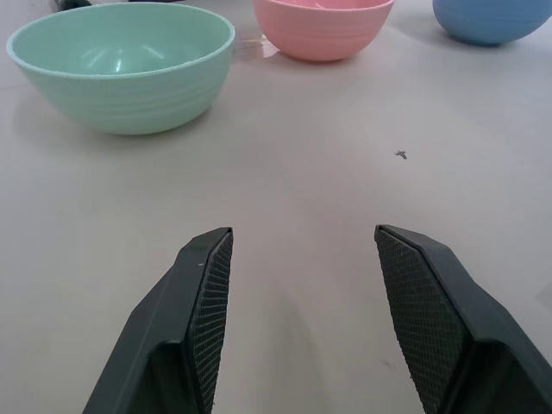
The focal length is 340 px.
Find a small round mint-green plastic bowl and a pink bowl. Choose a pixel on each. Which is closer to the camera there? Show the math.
Small round mint-green plastic bowl: at (131, 82), depth ≈ 18.9 cm
Pink bowl: at (319, 30), depth ≈ 29.3 cm
Compare the depths: 18.9 < 29.3
Closer to the camera: small round mint-green plastic bowl
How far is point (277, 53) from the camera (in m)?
0.347
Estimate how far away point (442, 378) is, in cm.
6.6
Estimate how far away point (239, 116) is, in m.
0.255
